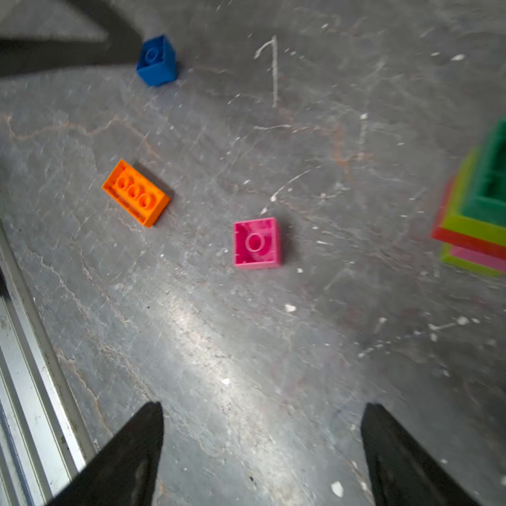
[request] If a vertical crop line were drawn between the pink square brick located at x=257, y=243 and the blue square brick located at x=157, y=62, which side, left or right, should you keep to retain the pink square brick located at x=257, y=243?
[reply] right
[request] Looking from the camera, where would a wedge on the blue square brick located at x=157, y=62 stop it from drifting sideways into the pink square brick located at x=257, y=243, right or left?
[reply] right
